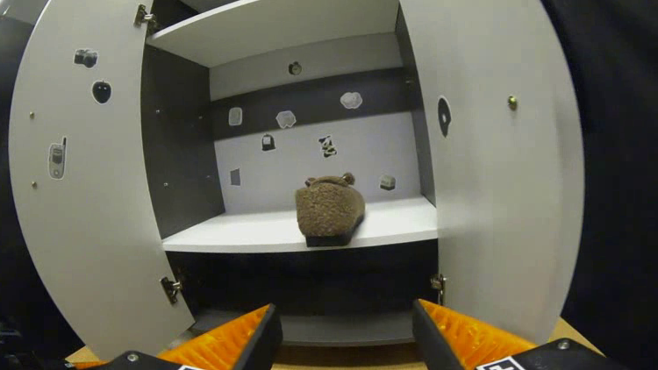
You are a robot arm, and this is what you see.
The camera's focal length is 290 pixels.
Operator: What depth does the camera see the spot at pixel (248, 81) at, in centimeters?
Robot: 67.9
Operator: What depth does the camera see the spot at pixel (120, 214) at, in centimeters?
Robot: 36.1
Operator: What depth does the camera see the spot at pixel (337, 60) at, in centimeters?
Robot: 63.5
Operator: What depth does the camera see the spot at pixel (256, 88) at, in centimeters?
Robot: 67.8
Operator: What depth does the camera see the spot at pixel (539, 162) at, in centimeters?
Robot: 11.0
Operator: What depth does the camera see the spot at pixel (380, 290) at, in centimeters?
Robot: 54.5
